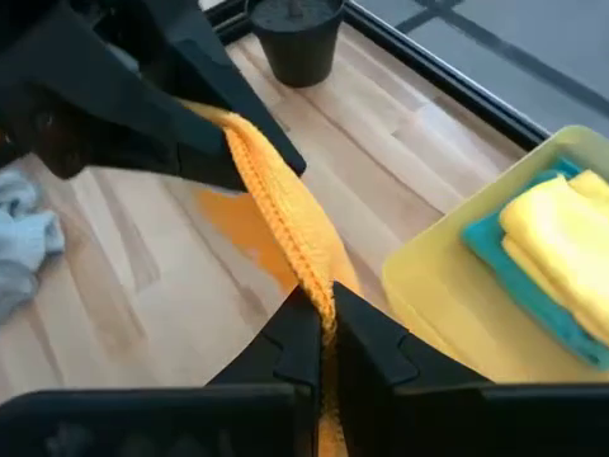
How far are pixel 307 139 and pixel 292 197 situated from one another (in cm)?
41.0

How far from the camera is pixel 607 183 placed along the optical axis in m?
0.40

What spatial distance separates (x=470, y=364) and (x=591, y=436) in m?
0.36

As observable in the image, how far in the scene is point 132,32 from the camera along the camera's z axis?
12.9cm

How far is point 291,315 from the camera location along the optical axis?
0.269ft

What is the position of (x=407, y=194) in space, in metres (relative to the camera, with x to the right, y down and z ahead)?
(0.113, -0.037, 0.459)

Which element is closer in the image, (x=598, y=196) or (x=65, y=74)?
(x=65, y=74)

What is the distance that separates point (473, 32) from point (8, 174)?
1992mm

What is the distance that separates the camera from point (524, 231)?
0.37m

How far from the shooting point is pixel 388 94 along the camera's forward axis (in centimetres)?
53.7

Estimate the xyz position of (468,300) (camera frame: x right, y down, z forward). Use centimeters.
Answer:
(15.4, 6.8, 39.4)

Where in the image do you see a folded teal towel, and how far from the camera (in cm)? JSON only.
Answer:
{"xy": [522, 282], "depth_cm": 38.0}

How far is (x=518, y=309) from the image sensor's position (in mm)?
386

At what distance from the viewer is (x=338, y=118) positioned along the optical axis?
524mm

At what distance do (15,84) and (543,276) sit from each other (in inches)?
15.53

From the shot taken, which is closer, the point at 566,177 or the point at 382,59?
the point at 566,177

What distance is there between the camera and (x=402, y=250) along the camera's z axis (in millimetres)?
416

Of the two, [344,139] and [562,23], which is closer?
[344,139]
